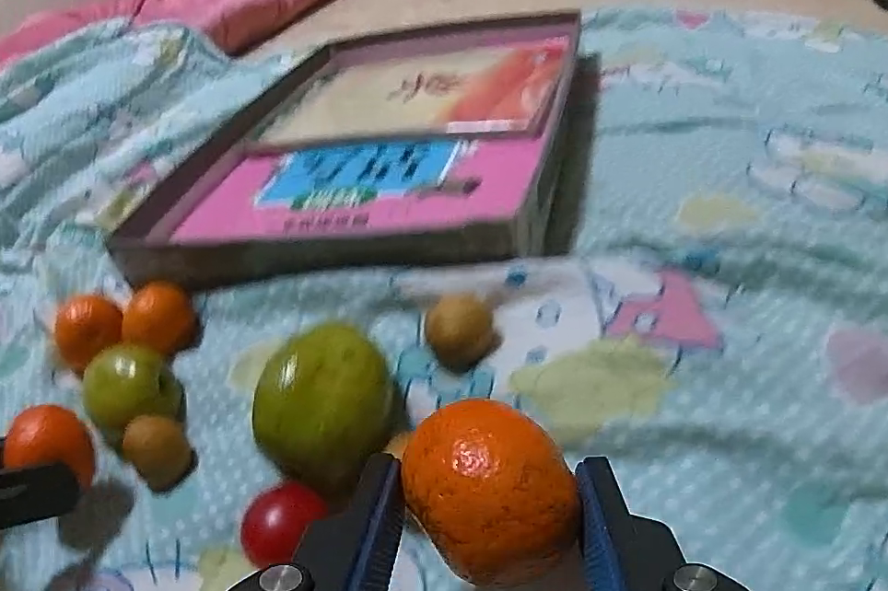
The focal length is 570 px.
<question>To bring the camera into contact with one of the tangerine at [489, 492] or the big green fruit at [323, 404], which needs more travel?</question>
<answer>the big green fruit</answer>
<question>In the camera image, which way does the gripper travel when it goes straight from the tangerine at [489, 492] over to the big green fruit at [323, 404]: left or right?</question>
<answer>left</answer>
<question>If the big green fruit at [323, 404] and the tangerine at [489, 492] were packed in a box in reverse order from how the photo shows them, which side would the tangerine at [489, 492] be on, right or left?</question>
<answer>left</answer>
